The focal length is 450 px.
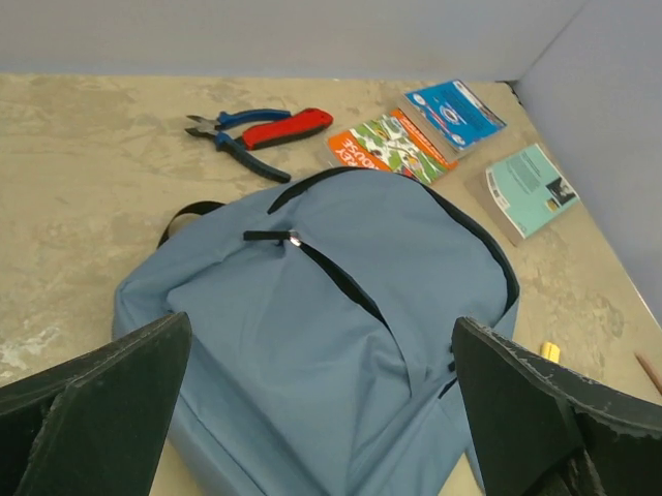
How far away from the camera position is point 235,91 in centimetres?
65.1

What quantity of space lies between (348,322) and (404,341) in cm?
7.6

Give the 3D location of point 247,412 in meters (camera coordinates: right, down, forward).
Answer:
(-0.069, 0.137, 0.371)

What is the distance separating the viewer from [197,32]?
588 mm

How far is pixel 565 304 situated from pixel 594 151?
1.127 ft

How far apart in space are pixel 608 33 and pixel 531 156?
26.3 cm

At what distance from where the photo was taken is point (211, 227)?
0.472m

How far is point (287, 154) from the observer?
628 millimetres

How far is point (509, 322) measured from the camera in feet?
1.649

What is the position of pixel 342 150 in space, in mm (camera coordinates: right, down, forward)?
(17, -136, 625)

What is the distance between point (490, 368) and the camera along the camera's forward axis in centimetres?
11.0

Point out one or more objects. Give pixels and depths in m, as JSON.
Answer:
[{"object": "orange pencil", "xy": [657, 379], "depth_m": 0.664}]

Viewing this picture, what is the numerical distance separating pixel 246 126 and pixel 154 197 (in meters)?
0.171

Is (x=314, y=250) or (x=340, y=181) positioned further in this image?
(x=340, y=181)

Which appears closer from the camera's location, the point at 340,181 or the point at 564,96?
the point at 340,181

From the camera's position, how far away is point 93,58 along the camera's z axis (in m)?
0.567

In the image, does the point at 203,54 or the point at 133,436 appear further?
the point at 203,54

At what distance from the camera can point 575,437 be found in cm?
7.1
